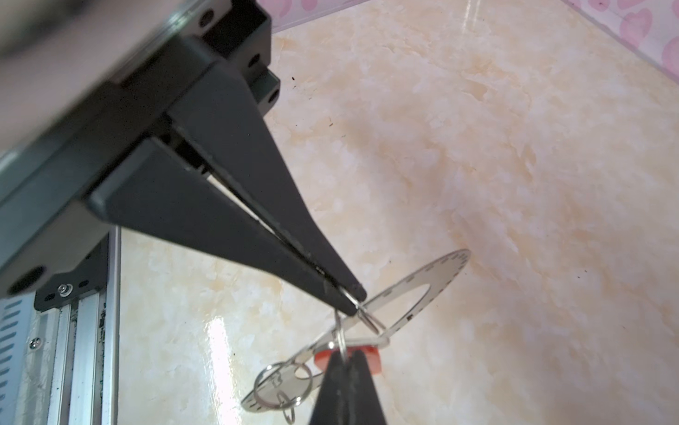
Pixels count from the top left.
Is it the surface at x=471, y=336 or the surface at x=118, y=160 that's farther from the camera?
surface at x=471, y=336
closer one? the surface at x=184, y=197 / the surface at x=378, y=65
surface at x=184, y=197
At what distance from the camera does the surface at x=608, y=271 appear, in mm?
293
How far is the surface at x=179, y=321 located from the surface at x=608, y=271, in mm?
419
How far away does the surface at x=179, y=321 sit from the point where this was shot, in mm?
325
For this image, determine the depth of the surface at x=65, y=329. I need it in mm.
336
how far is it the surface at x=65, y=329 to the surface at x=471, y=336
I need it in mm.
404
